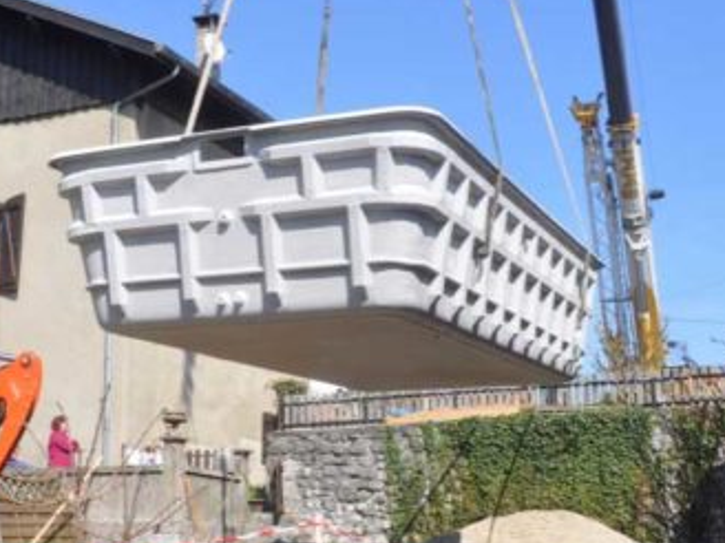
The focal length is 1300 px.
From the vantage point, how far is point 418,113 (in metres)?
5.65

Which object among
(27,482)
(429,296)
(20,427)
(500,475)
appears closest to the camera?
(429,296)

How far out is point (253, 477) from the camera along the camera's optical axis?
1991 centimetres

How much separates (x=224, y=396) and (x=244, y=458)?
1772mm

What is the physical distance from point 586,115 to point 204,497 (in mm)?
27846

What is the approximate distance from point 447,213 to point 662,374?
12902mm

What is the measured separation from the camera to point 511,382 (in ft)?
26.7

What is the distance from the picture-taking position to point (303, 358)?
272 inches

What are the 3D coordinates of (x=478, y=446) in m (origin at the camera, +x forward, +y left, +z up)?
(18.27, -1.60, -2.43)

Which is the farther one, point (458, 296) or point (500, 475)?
point (500, 475)

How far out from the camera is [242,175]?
600 centimetres

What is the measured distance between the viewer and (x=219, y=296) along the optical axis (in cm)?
605

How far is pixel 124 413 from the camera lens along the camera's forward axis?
17.2m

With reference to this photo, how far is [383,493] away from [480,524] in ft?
6.96

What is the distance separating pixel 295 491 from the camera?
62.6 feet

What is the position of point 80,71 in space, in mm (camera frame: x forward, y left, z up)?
(18691, 4100, 2917)

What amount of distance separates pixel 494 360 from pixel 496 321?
42 centimetres

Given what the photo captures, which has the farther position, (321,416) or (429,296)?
(321,416)

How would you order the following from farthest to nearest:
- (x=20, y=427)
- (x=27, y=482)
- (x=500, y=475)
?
1. (x=500, y=475)
2. (x=27, y=482)
3. (x=20, y=427)

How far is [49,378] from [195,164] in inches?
488

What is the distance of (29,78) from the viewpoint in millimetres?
19151

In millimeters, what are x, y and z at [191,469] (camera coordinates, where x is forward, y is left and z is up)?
(15631, 2065, -2388)

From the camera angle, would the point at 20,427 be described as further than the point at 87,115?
No
